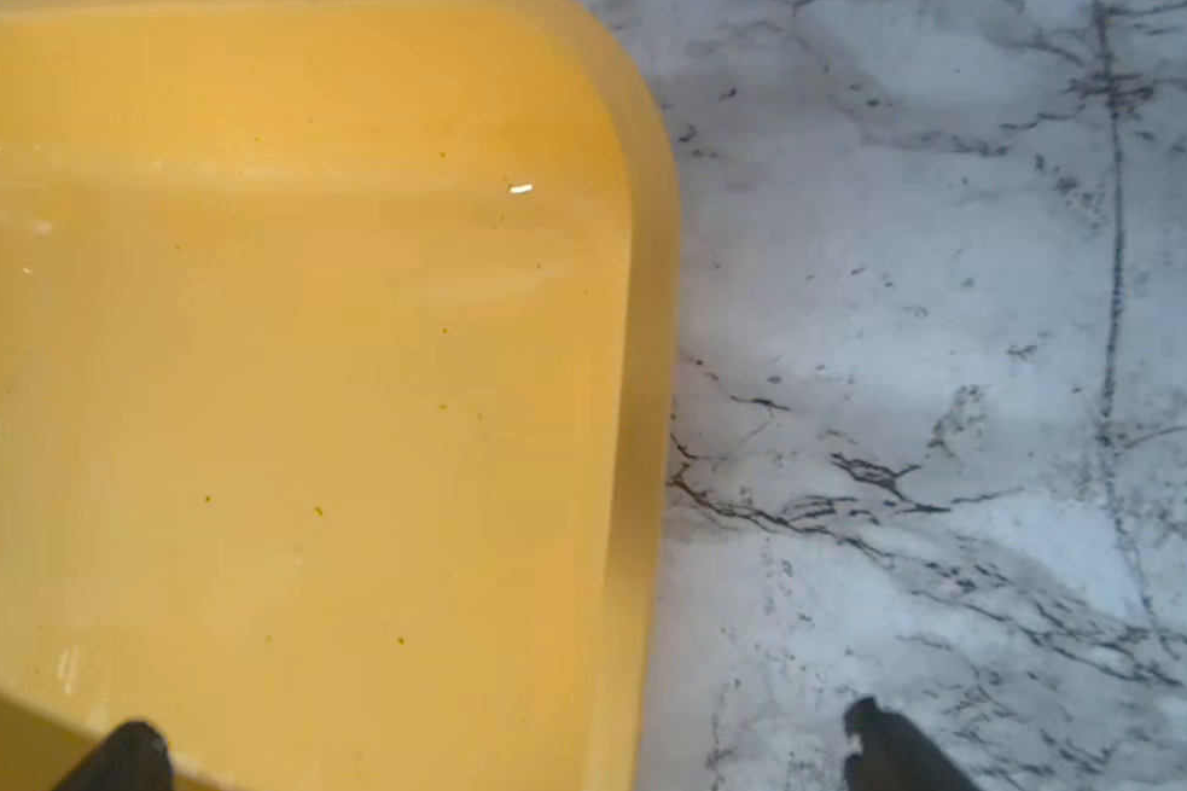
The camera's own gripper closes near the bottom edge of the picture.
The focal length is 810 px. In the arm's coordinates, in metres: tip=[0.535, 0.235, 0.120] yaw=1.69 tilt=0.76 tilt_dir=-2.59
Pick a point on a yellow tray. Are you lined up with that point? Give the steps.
Yellow tray: pixel (128, 373)
Going straight down, the gripper lands at: (675, 639)
Offset right in the picture ~ -0.165 m
Offset up in the picture ~ 0.065 m
Picture right, in the arm's axes = (cos(yaw), sin(yaw)) = (cos(1.69), sin(1.69)) = (-0.119, 0.993)
Picture up, in the arm's axes = (-sin(yaw), cos(yaw)) = (-0.993, -0.119)
Move = offset right * picture right + offset up * picture up = -0.165 * (-0.119, 0.993) + 0.065 * (-0.993, -0.119) = (-0.045, -0.172) m
Goal = tip + move = (0.535, 0.235) + (-0.045, -0.172) = (0.490, 0.063) m
Distance to move = sqrt((-0.045)**2 + (-0.172)**2) = 0.178 m
Lined up (within 0.02 m)? 0.178 >= 0.02, so no
